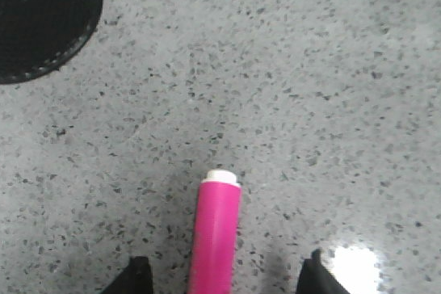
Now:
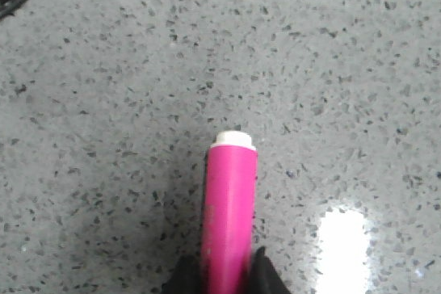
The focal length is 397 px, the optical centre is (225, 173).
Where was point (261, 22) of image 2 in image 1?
[266, 85]
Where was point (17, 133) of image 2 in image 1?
[55, 170]
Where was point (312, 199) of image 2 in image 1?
[305, 240]
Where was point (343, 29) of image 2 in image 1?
[336, 94]
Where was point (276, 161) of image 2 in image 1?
[275, 204]
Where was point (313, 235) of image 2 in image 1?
hidden
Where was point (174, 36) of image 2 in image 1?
[192, 94]
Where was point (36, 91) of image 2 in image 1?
[74, 135]
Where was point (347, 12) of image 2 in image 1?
[339, 80]
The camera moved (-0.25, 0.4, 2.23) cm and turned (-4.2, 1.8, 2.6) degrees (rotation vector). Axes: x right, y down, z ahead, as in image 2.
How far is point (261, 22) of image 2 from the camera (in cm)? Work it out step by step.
Same point in image 1: (266, 85)
Lens distortion: small
Without the rotation = (266, 85) rotated by (4.2, -1.8, -2.6) degrees = (249, 53)
Shift in y = 53 - 22 = 31 px
Pixels from centre = 53 - 173 = -120 px
Depth = (focal length * move down - pixels from centre * move ahead) / shift = (397 * 0.4 - (-120) * 2.23) / 31 = (158.8 - (-267.6)) / 31 = 426.4 / 31 = 13.8 cm
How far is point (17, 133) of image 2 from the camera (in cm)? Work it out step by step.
Same point in image 1: (55, 170)
Lens distortion: small
Without the rotation = (55, 170) rotated by (4.2, -1.8, -2.6) degrees = (39, 149)
Shift in x = 39 - 17 = 22 px
Pixels from centre = 39 - 225 = -186 px
Depth = (focal length * move right - pixels from centre * move ahead) / shift = (397 * (-0.25) - (-186) * 2.23) / 22 = (-99.25 - (-414.78)) / 22 = 315.53 / 22 = 14.3 cm
